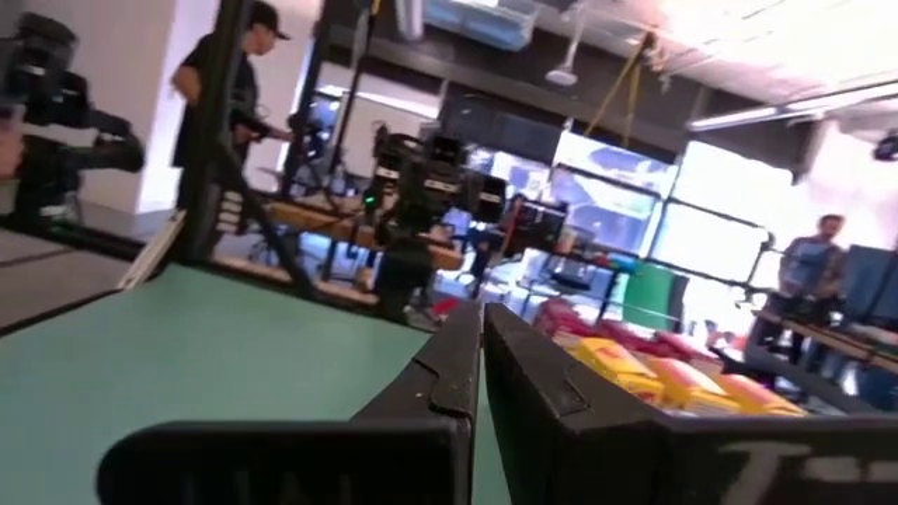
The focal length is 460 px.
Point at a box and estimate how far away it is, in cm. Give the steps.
Position in the image: (599, 352)
Endpoints: (581, 339), (661, 395)
Size in pixels = sqrt((661 - 581)^2 + (395 - 339)^2) = 98 px
Real size: about 7.6 cm
Depth = focal length * real size / size in pixels = 460 * 7.6 / 98 = 35.7 cm
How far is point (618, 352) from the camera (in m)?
0.368
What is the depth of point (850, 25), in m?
3.399
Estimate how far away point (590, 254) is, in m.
4.524
